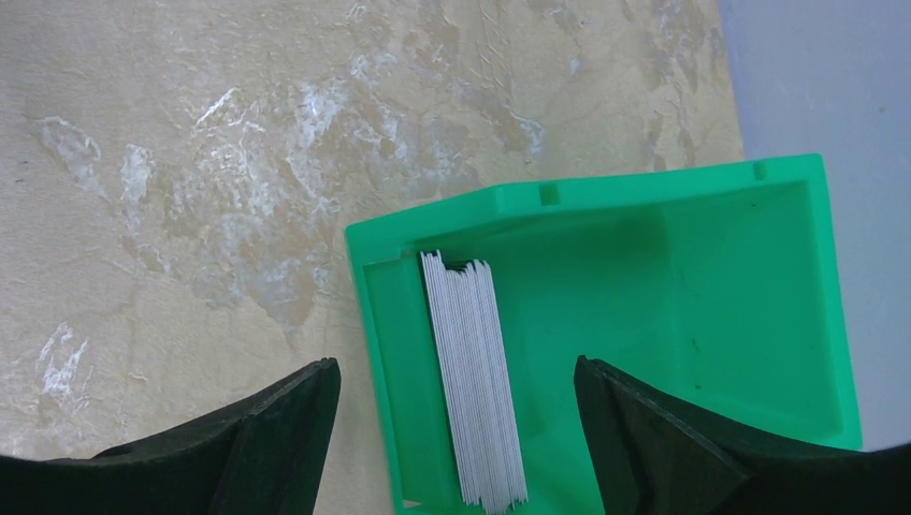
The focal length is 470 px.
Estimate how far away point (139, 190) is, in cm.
17.3
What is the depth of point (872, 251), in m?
0.231
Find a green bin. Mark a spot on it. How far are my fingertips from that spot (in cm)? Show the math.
Where the fingertips would meet: pixel (456, 377), depth ≈ 14.6 cm
Green bin: pixel (665, 270), depth ≈ 24.7 cm
Ahead = object depth - fingertip depth = 24.7 - 14.6 = 10.1 cm
Right of the fingertips ≈ 11.0 cm
Down from the fingertips ≈ -3.2 cm
Straight-line distance = √(ahead² + right² + down²) = √(10.1² + 11.0² + (-3.2)²) = 15.3 cm
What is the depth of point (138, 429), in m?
0.170
